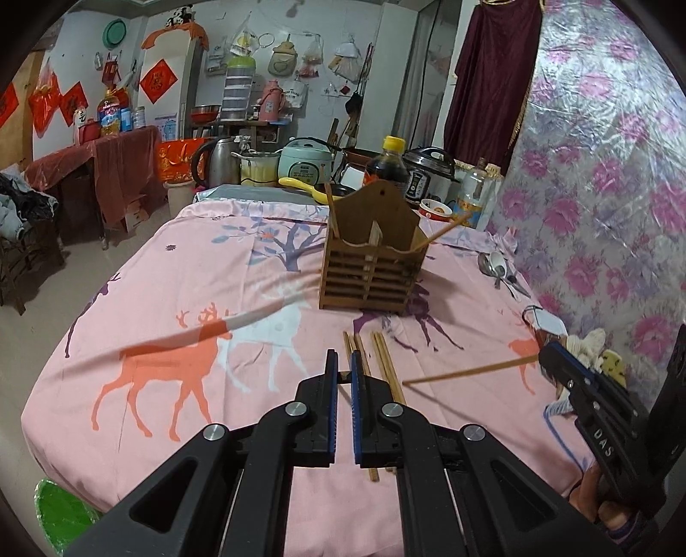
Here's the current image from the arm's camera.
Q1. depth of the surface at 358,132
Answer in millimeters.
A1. 2052

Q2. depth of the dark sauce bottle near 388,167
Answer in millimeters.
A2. 373

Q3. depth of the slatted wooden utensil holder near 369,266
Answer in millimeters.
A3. 381

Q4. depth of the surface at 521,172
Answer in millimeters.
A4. 649

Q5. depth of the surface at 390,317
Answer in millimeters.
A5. 417

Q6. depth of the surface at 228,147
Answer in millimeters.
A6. 864

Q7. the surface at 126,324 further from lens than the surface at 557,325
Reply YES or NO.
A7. NO

